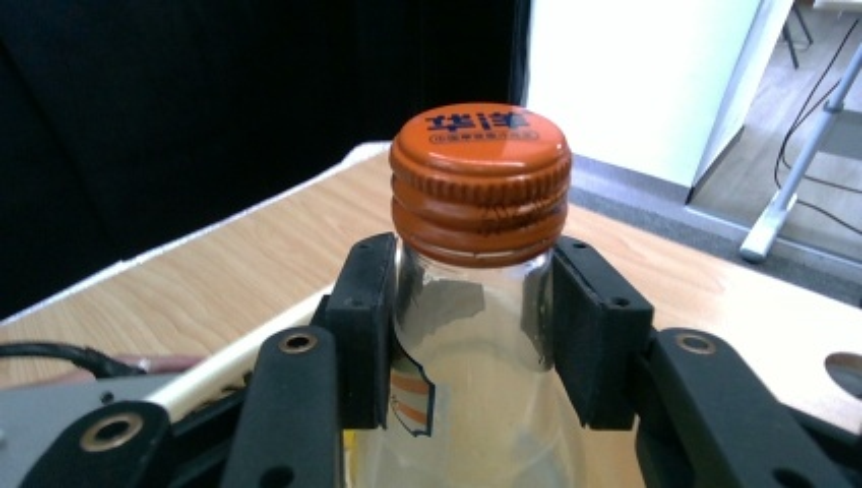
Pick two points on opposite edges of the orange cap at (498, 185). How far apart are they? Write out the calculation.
Actual size ≈ 3.0 cm
Opposite edges: (393, 185), (568, 185)
Size in the image = 568 - 393 = 175 px
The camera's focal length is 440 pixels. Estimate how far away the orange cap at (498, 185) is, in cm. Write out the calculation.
Distance = focal length × actual size / size in the image = 440 × 3.0 / 175 = 7.5 cm
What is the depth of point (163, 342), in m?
0.362
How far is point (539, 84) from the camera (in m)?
1.826
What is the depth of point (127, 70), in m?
1.009
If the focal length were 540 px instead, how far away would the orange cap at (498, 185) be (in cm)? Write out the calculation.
Distance = focal length × actual size / size in the image = 540 × 3.0 / 175 = 9.3 cm
